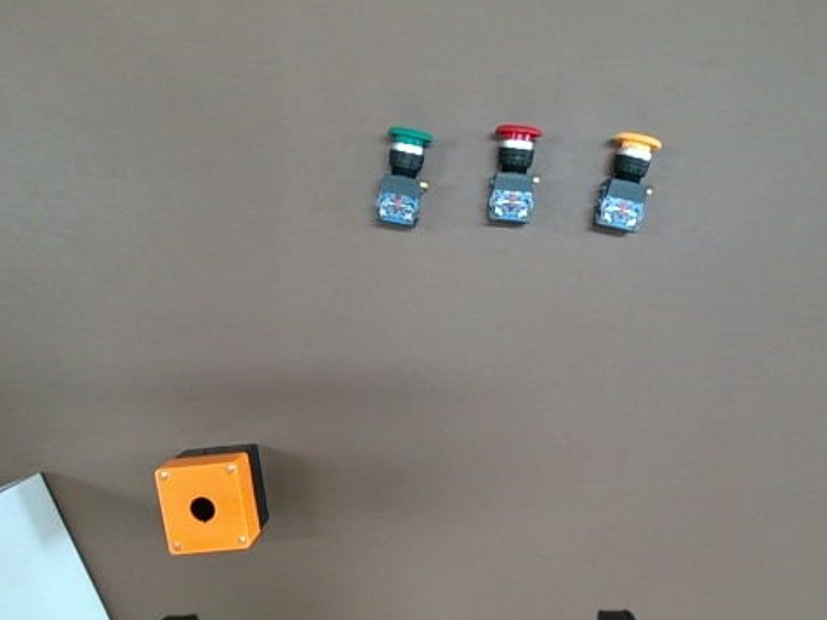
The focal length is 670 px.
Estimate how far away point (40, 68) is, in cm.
57.8
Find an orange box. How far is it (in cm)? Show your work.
Location: (209, 488)
Edges: (204, 449), (220, 549)
Size in pixels = sqrt((220 - 204)^2 + (549 - 449)^2) = 101 px
Actual size: about 8.9 cm
Depth = focal length * actual size / size in pixels = 670 * 8.9 / 101 = 59.0 cm
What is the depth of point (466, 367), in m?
0.61
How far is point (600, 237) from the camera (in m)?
0.59
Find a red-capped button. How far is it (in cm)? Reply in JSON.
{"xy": [511, 132], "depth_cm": 55.4}
